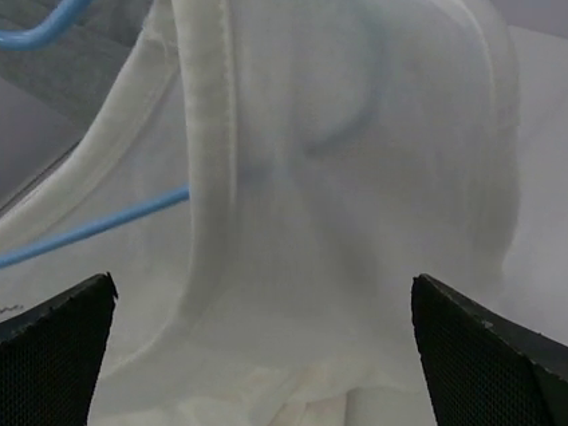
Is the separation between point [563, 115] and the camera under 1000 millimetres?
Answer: yes
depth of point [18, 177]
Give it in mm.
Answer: 746
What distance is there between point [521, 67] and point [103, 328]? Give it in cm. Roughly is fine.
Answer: 57
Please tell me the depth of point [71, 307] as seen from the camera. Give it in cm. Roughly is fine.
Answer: 12
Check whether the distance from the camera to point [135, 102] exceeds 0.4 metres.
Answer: no
